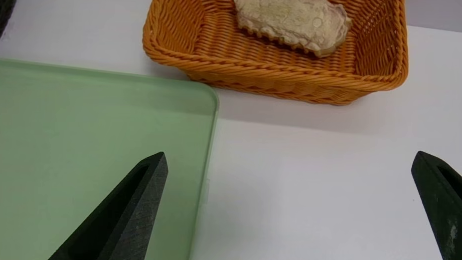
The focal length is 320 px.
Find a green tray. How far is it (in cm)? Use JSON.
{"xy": [51, 128], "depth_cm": 39.4}
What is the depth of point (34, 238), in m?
0.344
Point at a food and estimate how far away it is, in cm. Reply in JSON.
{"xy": [301, 21], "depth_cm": 41.3}
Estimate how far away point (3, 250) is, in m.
0.337
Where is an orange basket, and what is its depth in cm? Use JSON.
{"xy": [195, 41], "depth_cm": 44.9}
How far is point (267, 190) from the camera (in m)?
0.382
